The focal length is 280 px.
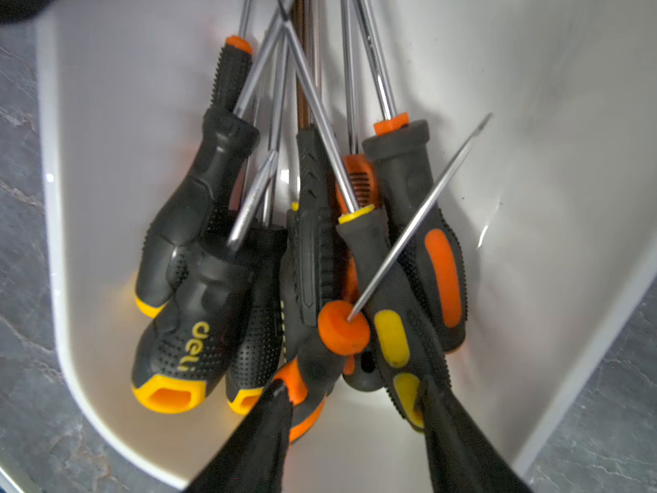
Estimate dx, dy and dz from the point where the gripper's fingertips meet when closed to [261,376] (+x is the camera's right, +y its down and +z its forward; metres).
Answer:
(-0.039, 0.005, 0.032)

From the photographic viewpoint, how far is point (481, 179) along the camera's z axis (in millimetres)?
122

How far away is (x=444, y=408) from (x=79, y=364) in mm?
130

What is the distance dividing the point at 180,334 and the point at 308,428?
0.062 metres

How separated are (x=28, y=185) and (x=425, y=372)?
252mm

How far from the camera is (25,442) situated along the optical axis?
0.658 ft

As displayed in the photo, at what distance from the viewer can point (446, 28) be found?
114mm

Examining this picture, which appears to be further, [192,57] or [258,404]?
[192,57]

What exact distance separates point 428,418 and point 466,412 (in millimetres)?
13

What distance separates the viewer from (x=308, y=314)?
0.357ft

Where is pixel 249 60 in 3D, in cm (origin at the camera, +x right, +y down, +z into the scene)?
(-3.2, -7.1, 11.5)

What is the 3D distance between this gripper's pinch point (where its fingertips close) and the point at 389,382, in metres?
0.014

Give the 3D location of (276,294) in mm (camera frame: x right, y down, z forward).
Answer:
(-22, 20, 128)

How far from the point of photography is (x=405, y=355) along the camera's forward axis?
3.74 inches

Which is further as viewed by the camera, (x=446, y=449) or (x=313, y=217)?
(x=313, y=217)

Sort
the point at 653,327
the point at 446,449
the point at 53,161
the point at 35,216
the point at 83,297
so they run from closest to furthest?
the point at 446,449 → the point at 53,161 → the point at 83,297 → the point at 653,327 → the point at 35,216

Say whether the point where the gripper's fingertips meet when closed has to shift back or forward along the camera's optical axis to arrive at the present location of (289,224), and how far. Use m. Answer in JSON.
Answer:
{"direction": "forward", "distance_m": 0.028}

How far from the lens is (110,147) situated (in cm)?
10.2

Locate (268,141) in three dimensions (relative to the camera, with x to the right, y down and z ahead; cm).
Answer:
(-2.7, -4.4, 12.8)

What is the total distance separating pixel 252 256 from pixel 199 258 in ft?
0.065

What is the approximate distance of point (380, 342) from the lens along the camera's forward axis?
0.101 meters

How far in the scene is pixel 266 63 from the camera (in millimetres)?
115

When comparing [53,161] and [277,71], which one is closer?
[53,161]

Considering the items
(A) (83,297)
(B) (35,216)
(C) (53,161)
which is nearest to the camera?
(C) (53,161)

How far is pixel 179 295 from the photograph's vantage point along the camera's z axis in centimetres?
11.4

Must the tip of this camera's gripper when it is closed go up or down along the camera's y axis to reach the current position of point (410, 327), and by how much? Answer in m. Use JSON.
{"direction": "up", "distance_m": 0.022}

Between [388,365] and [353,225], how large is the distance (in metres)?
0.049
